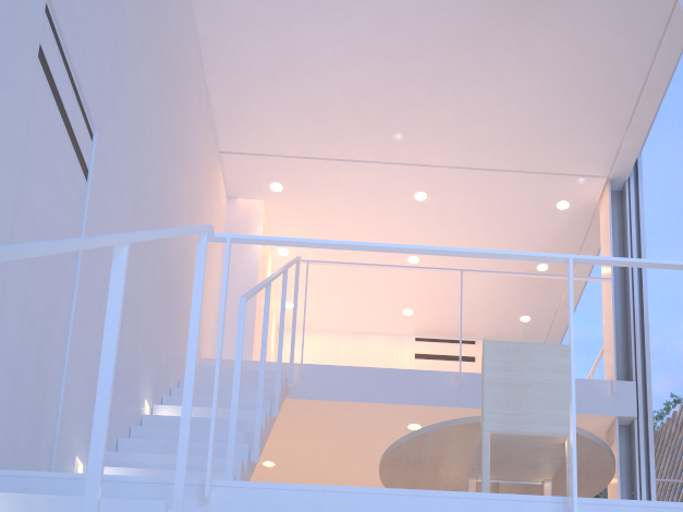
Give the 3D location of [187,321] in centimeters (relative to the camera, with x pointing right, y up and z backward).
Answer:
(-59, -24, -365)

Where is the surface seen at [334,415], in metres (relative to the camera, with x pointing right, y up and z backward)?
(-0.04, -0.63, -3.90)

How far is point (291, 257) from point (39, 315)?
3029 mm

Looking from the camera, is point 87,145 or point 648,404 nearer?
point 87,145

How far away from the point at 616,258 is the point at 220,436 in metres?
1.32

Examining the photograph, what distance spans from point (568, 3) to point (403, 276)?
5.53ft

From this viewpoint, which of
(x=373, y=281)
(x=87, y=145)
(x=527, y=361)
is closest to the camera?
(x=527, y=361)

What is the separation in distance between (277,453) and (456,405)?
950mm

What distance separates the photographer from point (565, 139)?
4.31m

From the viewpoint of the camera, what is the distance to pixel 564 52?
3.97 meters

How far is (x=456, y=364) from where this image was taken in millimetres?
5440

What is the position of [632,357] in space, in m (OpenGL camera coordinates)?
(1.24, -0.39, -3.93)

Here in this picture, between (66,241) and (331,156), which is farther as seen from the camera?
(331,156)

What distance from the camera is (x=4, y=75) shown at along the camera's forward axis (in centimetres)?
197

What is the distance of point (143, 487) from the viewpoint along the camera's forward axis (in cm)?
161

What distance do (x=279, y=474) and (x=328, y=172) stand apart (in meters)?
1.38

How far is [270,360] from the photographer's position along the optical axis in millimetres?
5117

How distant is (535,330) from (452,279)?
68cm

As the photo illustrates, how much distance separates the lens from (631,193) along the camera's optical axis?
442cm

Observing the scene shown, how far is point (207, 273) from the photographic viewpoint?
13.5 ft

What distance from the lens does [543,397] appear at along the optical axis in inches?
74.2

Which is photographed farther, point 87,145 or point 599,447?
point 87,145

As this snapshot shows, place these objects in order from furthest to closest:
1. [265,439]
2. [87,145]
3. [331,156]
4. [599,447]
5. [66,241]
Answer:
[331,156] > [265,439] > [87,145] > [599,447] > [66,241]
